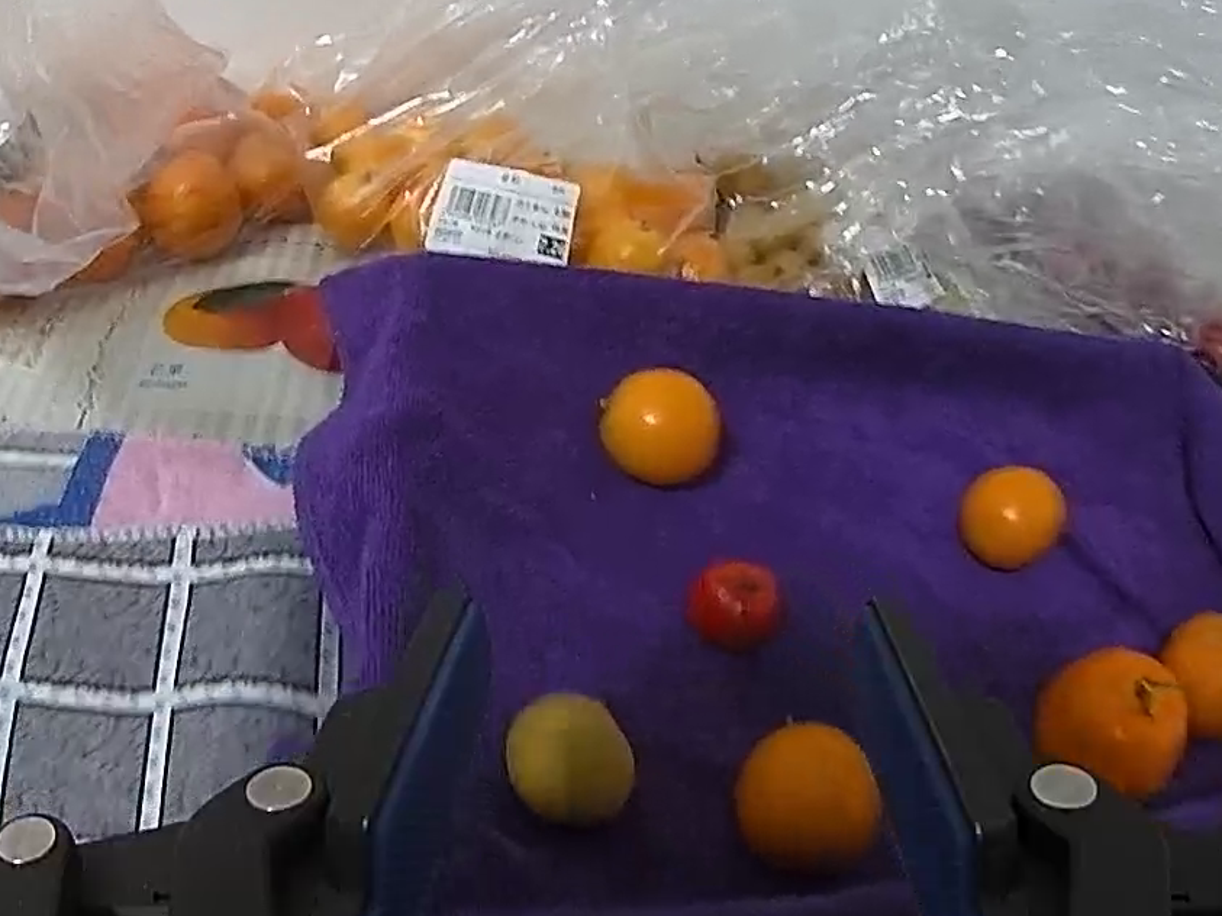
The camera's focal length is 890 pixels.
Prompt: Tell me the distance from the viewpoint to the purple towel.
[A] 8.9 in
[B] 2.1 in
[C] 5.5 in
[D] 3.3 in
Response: [A] 8.9 in

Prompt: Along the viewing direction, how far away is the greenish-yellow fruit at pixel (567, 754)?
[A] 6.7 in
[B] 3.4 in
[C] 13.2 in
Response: [A] 6.7 in

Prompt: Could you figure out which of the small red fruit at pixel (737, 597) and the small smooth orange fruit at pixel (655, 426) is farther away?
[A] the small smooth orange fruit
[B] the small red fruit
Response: [A] the small smooth orange fruit

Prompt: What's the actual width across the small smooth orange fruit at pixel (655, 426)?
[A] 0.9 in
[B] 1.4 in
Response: [B] 1.4 in

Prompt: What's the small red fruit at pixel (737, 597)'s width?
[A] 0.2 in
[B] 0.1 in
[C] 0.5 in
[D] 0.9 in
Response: [D] 0.9 in

